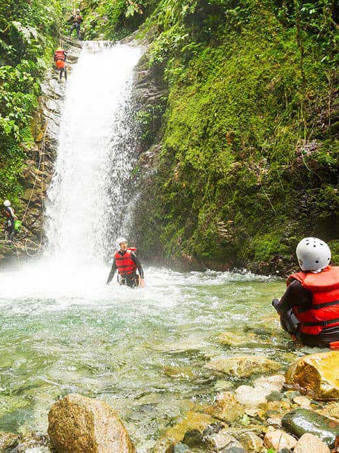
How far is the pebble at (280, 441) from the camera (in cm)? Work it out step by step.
Endpoints: (263, 441), (297, 441)
Physical size ≈ 19.1 cm
Apparent size = 297 - 263 = 34 px
Focal length ≈ 330 px
Depth = focal length * physical size / apparent size = 330 * 19.1 / 34 = 185.4 cm
